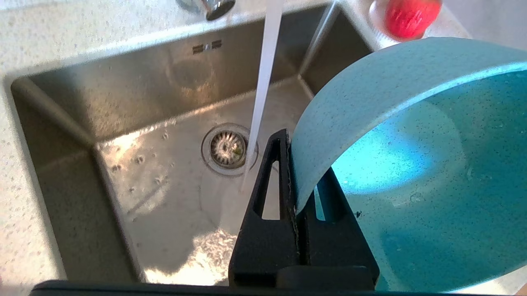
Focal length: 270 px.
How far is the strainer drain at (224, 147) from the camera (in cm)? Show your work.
Actual span: about 10.5 cm
Edge pixels: (221, 173), (227, 123)
Span in the image = sqrt((227 - 221)^2 + (173 - 123)^2) = 50 px
Distance = focal length * actual span / span in the image = 270 * 10.5 / 50 = 56.7 cm
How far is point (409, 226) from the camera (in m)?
0.170
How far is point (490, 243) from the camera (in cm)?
14.6
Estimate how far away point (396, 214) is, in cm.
17.4
